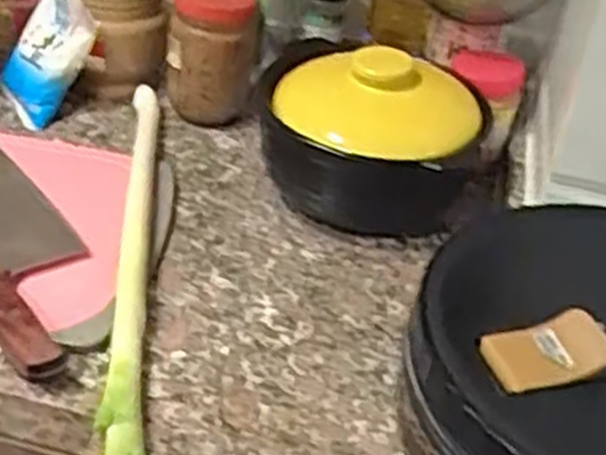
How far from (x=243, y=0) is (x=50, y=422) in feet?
1.576

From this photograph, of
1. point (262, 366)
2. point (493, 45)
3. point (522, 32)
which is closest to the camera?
point (262, 366)

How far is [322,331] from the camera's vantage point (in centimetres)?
76.0

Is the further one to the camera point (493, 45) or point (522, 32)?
point (522, 32)

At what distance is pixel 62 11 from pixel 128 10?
7.9 cm

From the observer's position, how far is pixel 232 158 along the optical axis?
0.949 meters

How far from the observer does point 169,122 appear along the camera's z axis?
997mm

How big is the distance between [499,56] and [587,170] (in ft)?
0.619

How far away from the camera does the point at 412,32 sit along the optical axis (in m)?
1.034

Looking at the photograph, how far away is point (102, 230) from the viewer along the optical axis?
0.816m

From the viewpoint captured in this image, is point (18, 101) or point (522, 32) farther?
point (522, 32)

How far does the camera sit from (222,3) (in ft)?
3.115

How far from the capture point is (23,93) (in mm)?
978

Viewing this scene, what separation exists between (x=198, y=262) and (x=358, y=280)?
0.138 metres

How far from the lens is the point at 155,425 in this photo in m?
0.660

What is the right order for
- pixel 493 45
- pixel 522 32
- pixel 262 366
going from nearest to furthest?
pixel 262 366
pixel 493 45
pixel 522 32

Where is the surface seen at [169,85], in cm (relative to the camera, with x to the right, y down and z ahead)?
(-14.3, -15.3, 100.1)

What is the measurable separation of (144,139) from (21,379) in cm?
36.5

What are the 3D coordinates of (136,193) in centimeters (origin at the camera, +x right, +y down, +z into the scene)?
(-15.6, -3.2, 87.6)

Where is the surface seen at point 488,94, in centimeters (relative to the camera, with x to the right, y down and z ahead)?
(17.9, -12.9, 91.3)

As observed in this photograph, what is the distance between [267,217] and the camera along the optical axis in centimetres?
87.6

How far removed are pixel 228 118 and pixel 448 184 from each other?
288 millimetres
